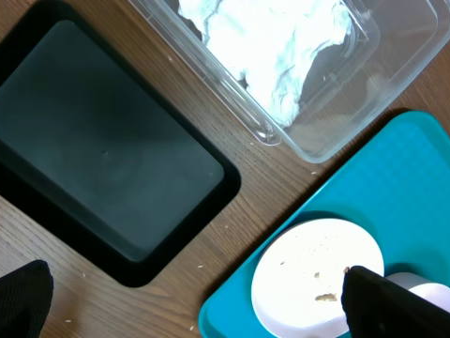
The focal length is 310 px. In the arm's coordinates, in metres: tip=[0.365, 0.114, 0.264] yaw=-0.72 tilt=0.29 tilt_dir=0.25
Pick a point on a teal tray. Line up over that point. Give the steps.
Teal tray: pixel (407, 191)
Where the gripper would land: (161, 149)
Error right in the image ≈ 0.333 m
Error up in the image ≈ -0.063 m
Image right, in the arm's axes = (cos(yaw), sin(yaw)) = (cos(-0.72), sin(-0.72)) = (0.752, -0.659)
Image up, in the arm's axes = (-sin(yaw), cos(yaw)) = (0.659, 0.752)
Move = error right · image right + error up · image up = 0.333 · (0.752, -0.659) + (-0.063) · (0.659, 0.752) = (0.209, -0.267) m
New position = tip + move = (0.365, 0.114) + (0.209, -0.267) = (0.574, -0.153) m
Length of the move = √(0.209² + (-0.267)²) = 0.339 m
Lined up already (within 0.02 m)? 0.339 ≥ 0.02, so no
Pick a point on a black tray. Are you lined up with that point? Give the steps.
Black tray: pixel (57, 126)
Where the gripper would land: (161, 149)
Error right in the image ≈ -0.114 m
Error up in the image ≈ 0.027 m
Image right, in the arm's axes = (cos(yaw), sin(yaw)) = (cos(-0.72), sin(-0.72)) = (0.752, -0.659)
Image up, in the arm's axes = (-sin(yaw), cos(yaw)) = (0.659, 0.752)
Move = error right · image right + error up · image up = -0.114 · (0.752, -0.659) + 0.027 · (0.659, 0.752) = (-0.068, 0.095) m
New position = tip + move = (0.365, 0.114) + (-0.068, 0.095) = (0.297, 0.209) m
Length of the move = √((-0.068)² + 0.095²) = 0.117 m
Lined up (within 0.02 m)? 0.117 ≥ 0.02, so no
